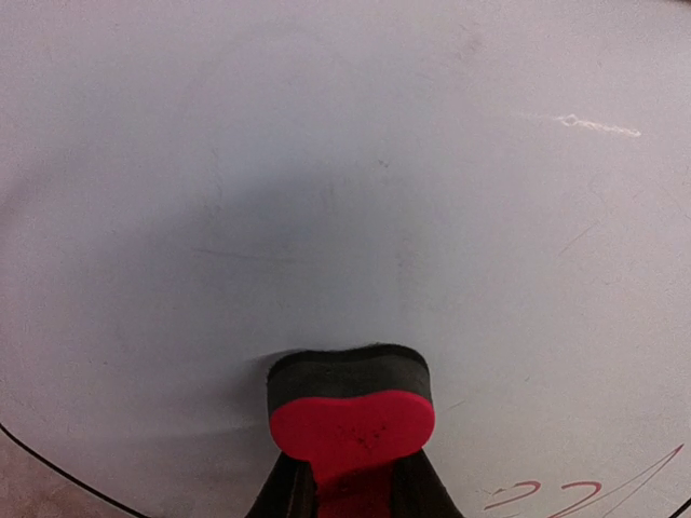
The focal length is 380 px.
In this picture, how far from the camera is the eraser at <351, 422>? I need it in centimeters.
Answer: 7.2 cm
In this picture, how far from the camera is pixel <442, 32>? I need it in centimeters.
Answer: 6.3 cm
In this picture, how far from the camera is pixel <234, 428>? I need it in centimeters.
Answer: 9.7 cm
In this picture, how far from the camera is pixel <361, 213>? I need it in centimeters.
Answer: 7.5 cm
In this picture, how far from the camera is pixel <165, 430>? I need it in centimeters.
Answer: 9.9 cm
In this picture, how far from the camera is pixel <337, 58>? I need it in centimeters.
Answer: 6.5 cm
